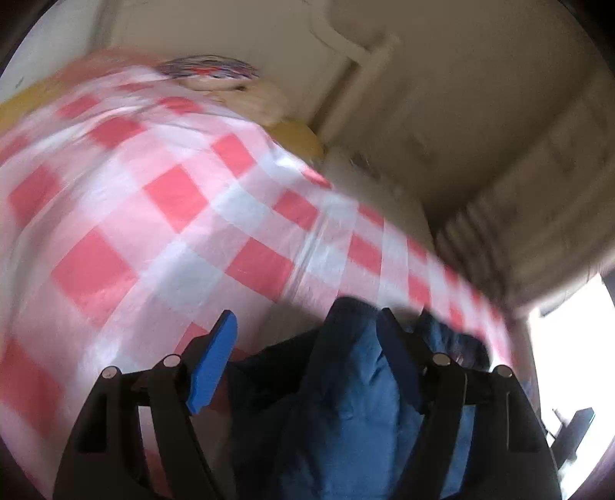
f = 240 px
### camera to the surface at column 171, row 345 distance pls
about 5.8 inches

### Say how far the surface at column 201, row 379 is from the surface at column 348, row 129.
about 40.5 inches

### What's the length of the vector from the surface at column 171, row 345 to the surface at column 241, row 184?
about 7.8 inches

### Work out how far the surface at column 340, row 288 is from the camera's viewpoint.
about 10.4 inches

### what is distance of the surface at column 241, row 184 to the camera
about 10.8 inches

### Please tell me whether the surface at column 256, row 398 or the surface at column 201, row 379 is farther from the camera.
the surface at column 256, row 398

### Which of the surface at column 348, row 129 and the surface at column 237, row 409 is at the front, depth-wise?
the surface at column 237, row 409

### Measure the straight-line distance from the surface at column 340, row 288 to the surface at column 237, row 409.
about 6.7 inches

